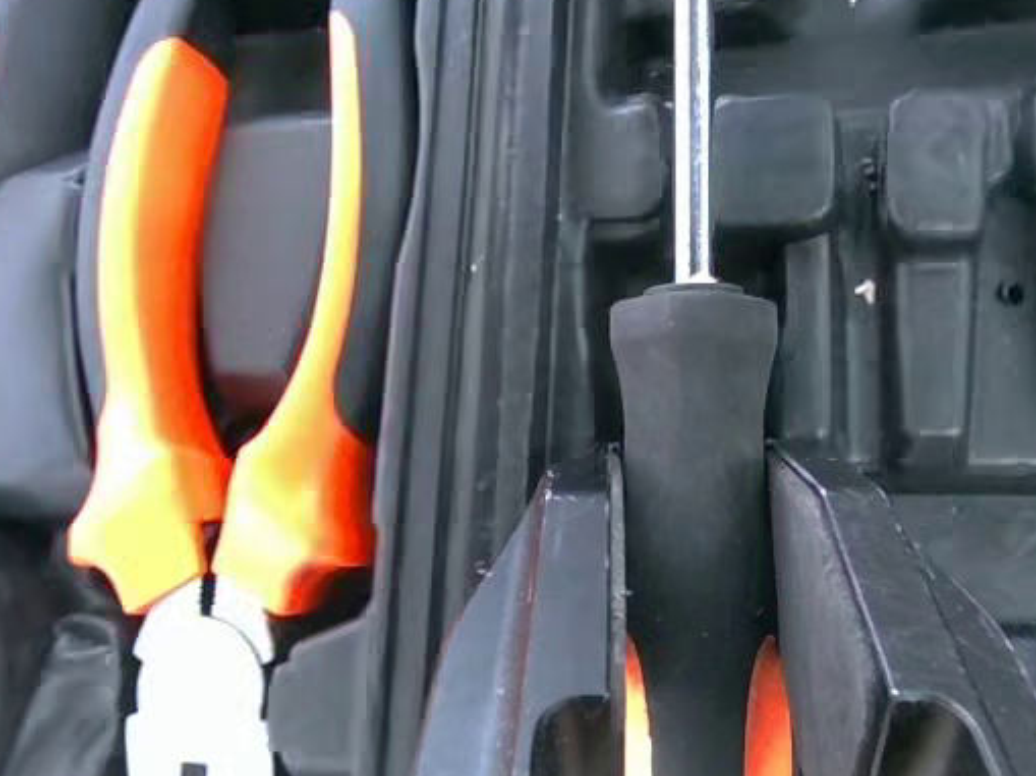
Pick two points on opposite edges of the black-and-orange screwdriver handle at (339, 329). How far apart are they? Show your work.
Physical span ≈ 9.2 cm
Edges: (281, 613), (406, 3)
Span in the image = sqrt((406 - 281)^2 + (613 - 3)^2) = 623 px
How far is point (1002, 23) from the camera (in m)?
0.117
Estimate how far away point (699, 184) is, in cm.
9.2
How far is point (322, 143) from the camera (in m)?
0.127
